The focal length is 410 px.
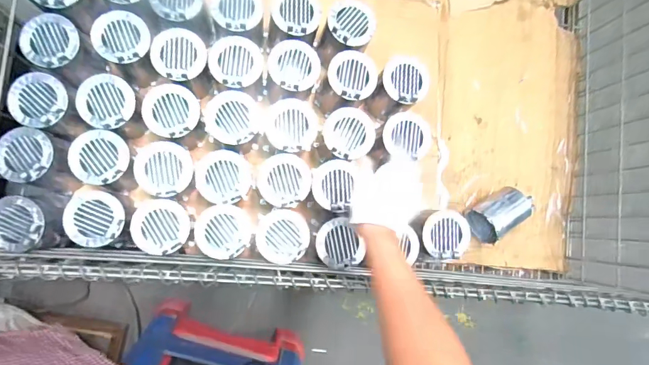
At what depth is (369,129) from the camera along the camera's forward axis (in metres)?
0.714

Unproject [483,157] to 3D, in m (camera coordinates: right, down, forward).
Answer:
(0.381, -0.060, 0.987)

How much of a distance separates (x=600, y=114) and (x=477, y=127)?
0.876 feet

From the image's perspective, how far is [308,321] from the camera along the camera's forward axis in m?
1.021

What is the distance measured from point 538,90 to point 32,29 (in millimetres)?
1062

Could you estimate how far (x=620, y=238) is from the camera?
0.863m

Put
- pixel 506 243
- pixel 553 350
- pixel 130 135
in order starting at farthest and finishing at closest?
pixel 553 350 > pixel 506 243 > pixel 130 135

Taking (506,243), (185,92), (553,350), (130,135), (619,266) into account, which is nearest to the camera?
(185,92)

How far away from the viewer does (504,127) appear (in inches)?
39.61

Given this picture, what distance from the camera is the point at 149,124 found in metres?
0.658

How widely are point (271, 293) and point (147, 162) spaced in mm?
514

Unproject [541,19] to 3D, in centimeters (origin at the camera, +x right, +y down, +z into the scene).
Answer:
(54.3, -40.6, 103.8)

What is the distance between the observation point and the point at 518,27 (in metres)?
1.024

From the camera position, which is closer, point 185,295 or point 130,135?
point 130,135

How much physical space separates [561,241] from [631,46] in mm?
459

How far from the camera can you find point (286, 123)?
688 mm

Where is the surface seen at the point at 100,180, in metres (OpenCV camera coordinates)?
(-0.348, -0.003, 0.634)

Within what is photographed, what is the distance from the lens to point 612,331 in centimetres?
113.5

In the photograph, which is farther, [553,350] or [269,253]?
[553,350]

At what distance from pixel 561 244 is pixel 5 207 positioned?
114.8 centimetres

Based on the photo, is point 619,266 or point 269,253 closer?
point 269,253

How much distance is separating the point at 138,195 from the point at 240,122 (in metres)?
0.245

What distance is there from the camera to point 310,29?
2.324ft
